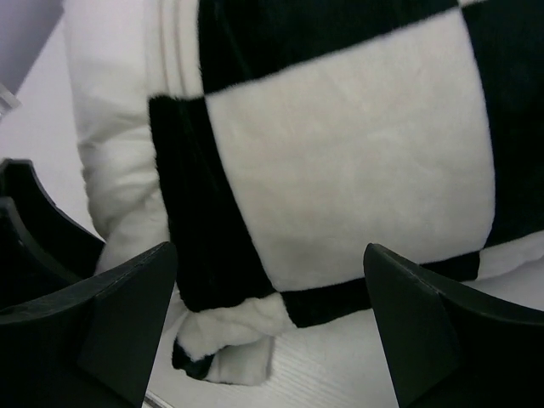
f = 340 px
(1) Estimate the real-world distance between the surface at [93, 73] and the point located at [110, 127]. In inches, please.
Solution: Somewhere around 1.5 inches.
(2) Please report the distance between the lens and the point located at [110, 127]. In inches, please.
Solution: Somewhere near 8.7 inches.
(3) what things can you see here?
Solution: a checkered cloth, a pale surface, gripper fingers
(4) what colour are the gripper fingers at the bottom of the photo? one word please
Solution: black
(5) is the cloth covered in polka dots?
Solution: no, it has a checkered pattern
